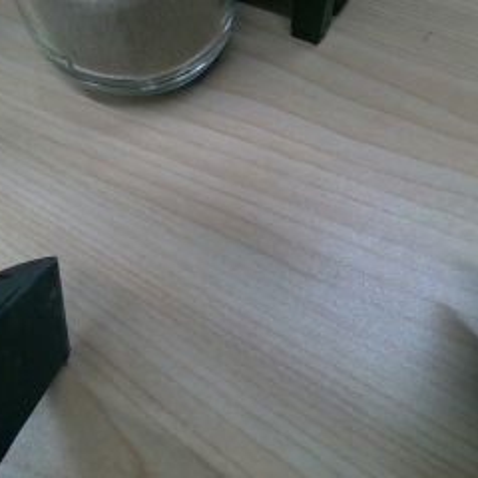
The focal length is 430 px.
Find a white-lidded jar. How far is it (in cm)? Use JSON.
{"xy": [132, 46], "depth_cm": 10.7}
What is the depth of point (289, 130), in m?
0.124
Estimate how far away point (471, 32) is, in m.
0.142
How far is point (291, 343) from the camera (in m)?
0.097
